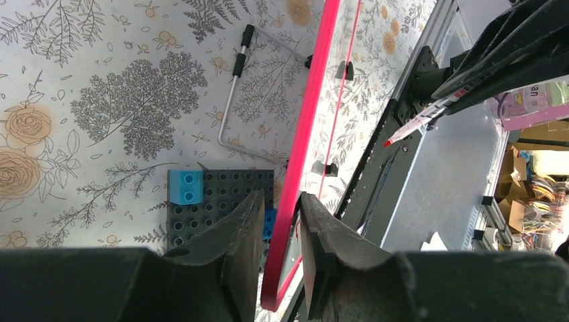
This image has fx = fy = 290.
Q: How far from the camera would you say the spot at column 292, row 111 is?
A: About 391 mm
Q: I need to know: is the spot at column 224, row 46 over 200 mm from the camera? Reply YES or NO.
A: YES
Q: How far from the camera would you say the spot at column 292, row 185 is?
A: About 121 mm
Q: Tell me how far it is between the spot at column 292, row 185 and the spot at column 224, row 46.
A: About 262 mm
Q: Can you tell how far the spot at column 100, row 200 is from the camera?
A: About 256 mm
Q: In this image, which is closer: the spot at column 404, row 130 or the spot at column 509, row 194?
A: The spot at column 404, row 130
